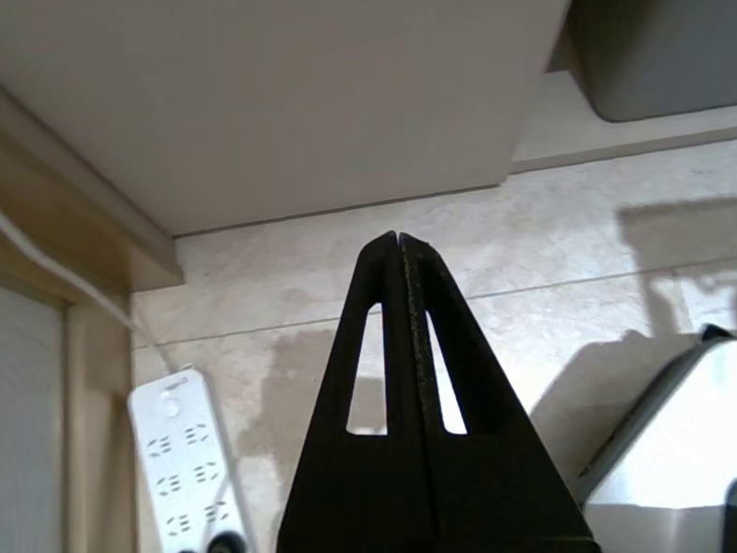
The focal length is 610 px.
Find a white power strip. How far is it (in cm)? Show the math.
Position in the image: (177, 431)
Edge pixels: (149, 494), (229, 471)
Size in the image = √((229 − 149)² + (494 − 471)²) = 83 px
True size ≈ 9.3 cm
Distance = focal length × true size ÷ size in the image = 610 × 9.3 ÷ 83 = 68.3 cm
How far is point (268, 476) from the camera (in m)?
0.69
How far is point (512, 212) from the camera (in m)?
0.73
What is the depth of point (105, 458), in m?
0.65
